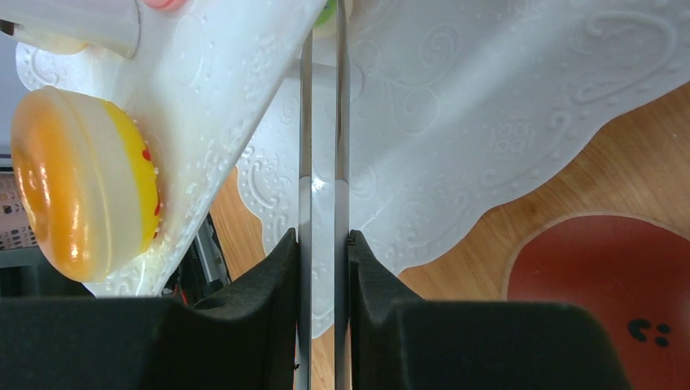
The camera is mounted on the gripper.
Please report the distance between the fingertips and the round orange pastry at (85, 171). ~8.8 cm
